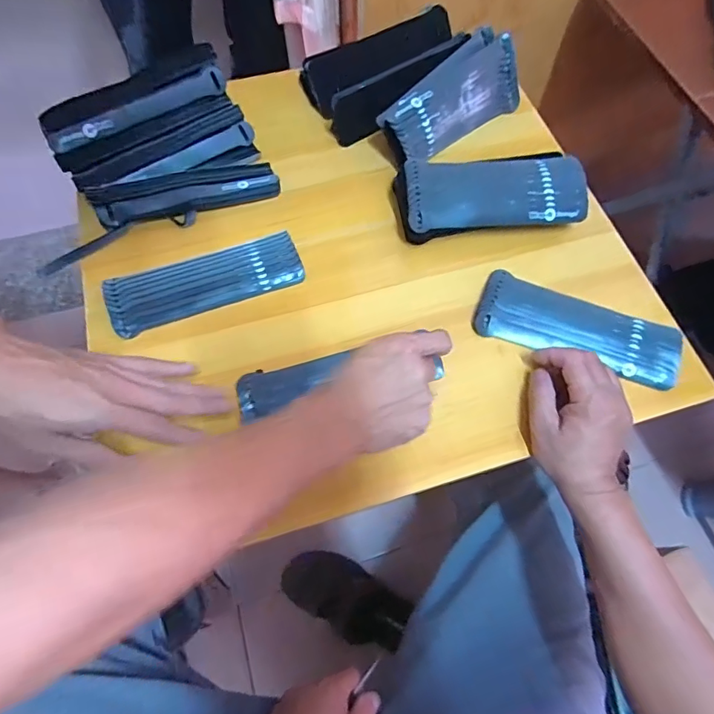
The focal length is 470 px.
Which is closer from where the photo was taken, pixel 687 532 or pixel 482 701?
pixel 482 701

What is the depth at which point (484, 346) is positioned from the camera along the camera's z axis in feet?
1.598

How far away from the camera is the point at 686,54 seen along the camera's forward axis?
740mm

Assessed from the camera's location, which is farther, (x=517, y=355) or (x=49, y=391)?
(x=517, y=355)

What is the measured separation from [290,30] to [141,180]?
19.13 inches

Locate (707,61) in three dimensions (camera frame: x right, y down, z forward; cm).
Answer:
(53.3, -45.0, 70.8)

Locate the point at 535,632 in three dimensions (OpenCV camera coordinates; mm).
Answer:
(183, 283, 478)

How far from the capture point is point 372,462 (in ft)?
1.577

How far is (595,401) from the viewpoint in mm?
399

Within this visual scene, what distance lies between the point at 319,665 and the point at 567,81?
1102 millimetres

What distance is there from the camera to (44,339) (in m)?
1.086

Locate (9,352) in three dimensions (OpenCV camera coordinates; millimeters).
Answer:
(-244, -3, 326)

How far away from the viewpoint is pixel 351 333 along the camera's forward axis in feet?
1.675

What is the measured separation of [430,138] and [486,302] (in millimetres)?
220

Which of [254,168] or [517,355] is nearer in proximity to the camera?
[517,355]

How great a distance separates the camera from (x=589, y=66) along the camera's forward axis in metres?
0.785

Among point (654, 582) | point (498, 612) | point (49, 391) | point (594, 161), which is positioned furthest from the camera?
point (594, 161)

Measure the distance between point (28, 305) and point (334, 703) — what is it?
1050mm

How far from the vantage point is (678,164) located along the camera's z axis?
71.7 cm

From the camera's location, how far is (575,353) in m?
0.415

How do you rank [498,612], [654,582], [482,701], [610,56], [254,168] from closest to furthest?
1. [654,582]
2. [482,701]
3. [498,612]
4. [254,168]
5. [610,56]

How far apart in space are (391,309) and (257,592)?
23.12 inches

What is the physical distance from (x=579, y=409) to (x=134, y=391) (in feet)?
1.200
